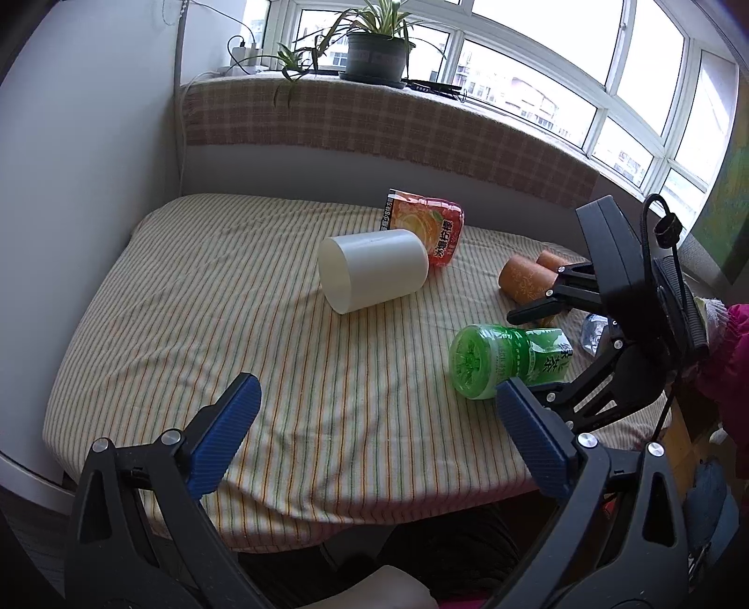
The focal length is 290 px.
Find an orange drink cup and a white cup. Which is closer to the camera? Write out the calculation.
Orange drink cup: at (428, 225), depth ≈ 32.3 cm
White cup: at (374, 270), depth ≈ 25.5 cm
Comparison: 25.5 < 32.3
Answer: white cup
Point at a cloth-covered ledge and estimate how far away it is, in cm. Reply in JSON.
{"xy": [374, 127], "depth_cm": 45.6}
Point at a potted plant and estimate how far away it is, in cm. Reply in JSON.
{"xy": [374, 52], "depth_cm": 42.1}
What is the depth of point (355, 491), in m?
0.170
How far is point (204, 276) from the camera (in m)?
0.284
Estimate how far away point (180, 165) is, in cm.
45.4
